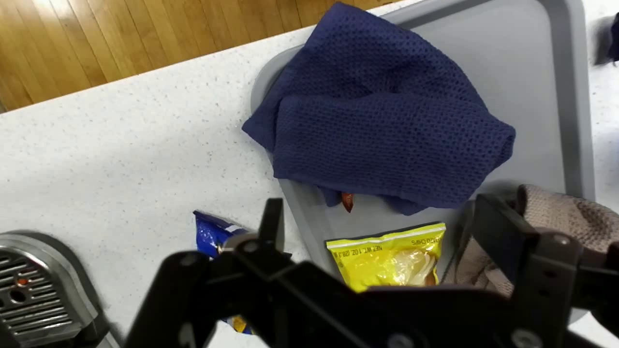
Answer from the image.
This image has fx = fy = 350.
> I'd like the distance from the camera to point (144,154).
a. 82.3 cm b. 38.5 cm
b.
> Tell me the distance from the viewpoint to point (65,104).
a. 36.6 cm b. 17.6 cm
a.
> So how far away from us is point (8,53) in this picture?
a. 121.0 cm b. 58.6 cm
a.
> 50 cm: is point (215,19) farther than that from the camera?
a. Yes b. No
a.
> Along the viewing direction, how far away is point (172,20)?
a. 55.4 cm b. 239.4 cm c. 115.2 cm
c.
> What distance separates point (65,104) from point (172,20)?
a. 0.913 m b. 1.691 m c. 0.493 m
a.
